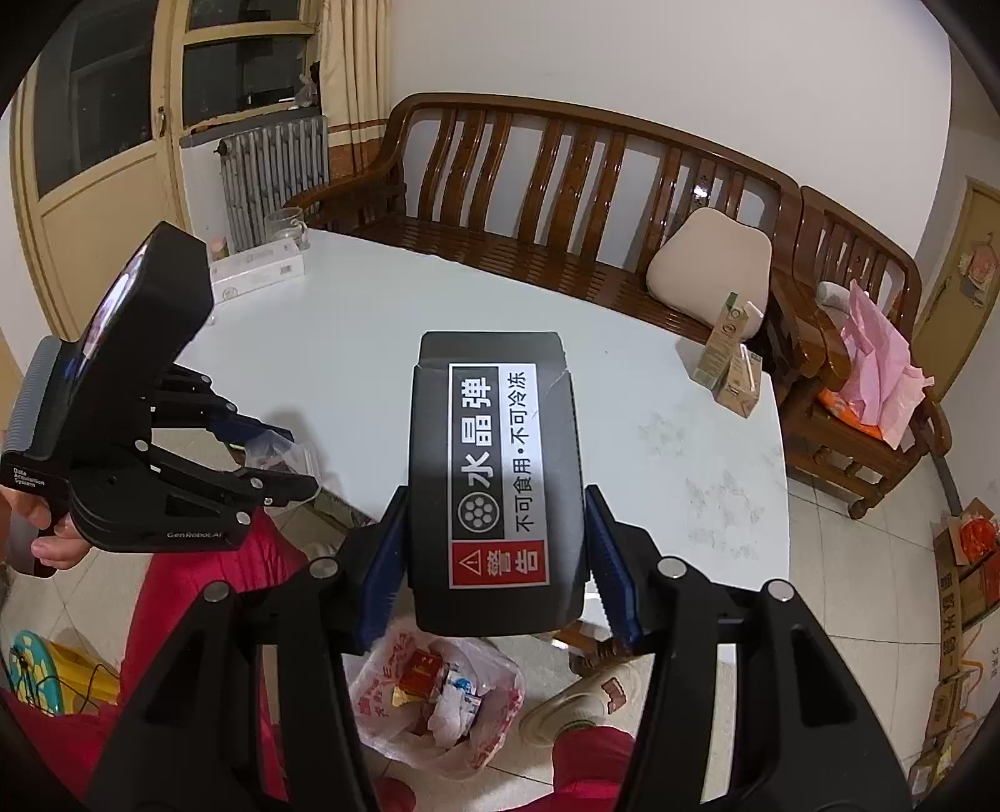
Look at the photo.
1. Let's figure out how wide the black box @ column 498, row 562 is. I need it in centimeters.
Approximately 4.6 centimeters.
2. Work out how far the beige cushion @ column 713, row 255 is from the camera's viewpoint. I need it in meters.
The depth is 1.007 meters.
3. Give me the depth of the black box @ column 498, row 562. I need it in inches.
Maybe 3.6 inches.
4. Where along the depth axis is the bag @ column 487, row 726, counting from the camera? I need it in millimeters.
Somewhere near 452 millimeters.
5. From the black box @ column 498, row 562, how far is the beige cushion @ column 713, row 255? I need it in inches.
Somewhere around 48.6 inches.
